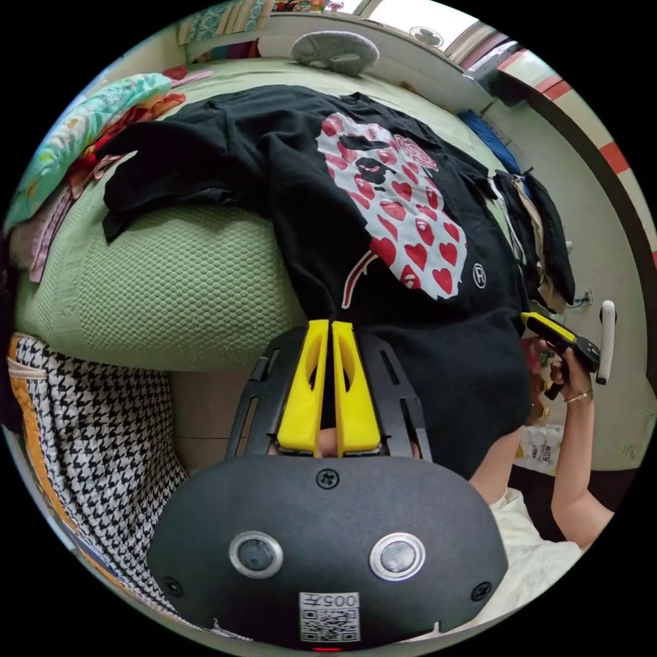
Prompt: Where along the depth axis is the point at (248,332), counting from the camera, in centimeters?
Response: 19.7 cm

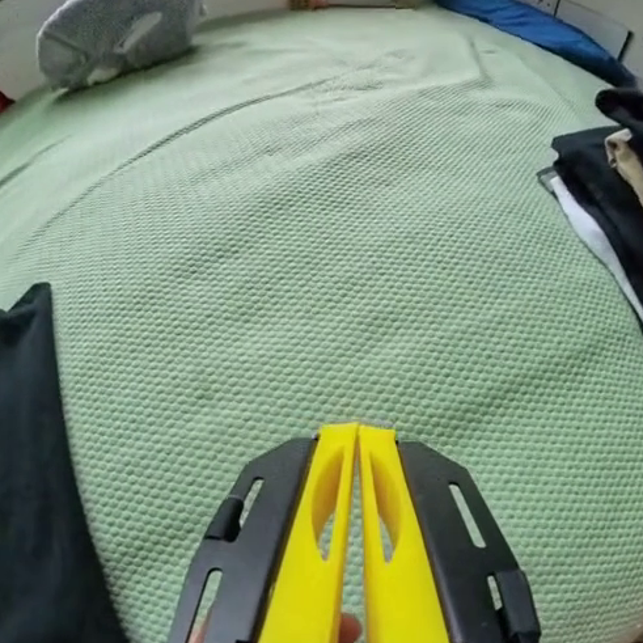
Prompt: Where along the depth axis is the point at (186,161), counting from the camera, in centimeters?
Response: 43.9 cm

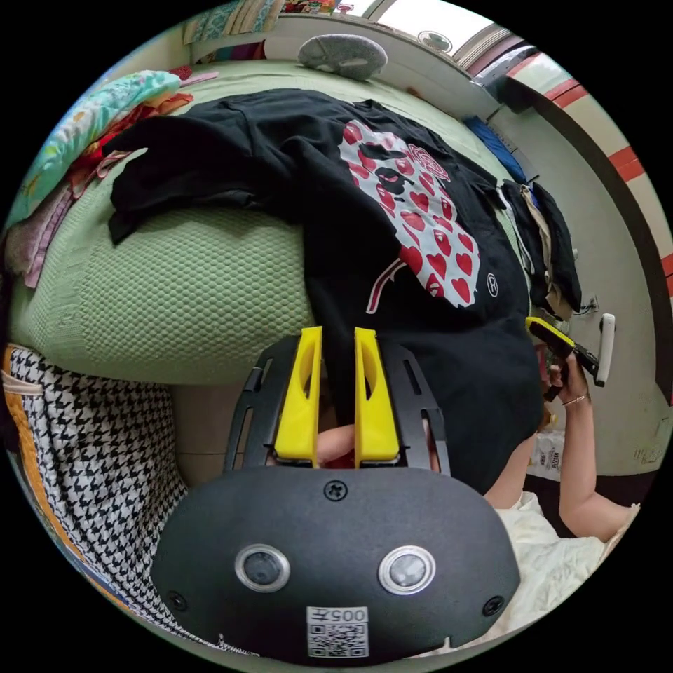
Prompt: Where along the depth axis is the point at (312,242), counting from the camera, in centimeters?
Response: 18.4 cm

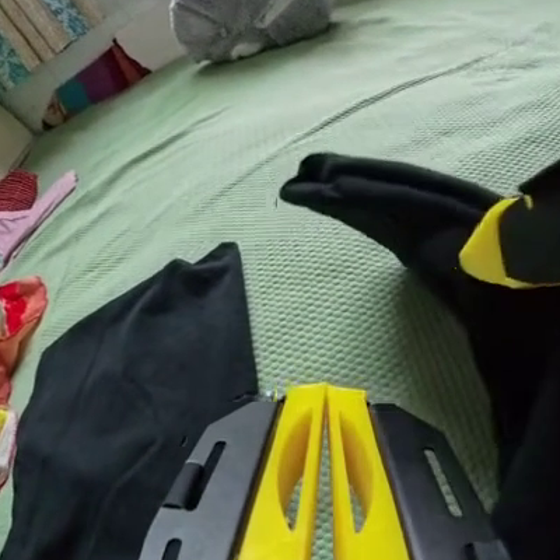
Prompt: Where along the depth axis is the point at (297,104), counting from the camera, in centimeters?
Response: 65.1 cm

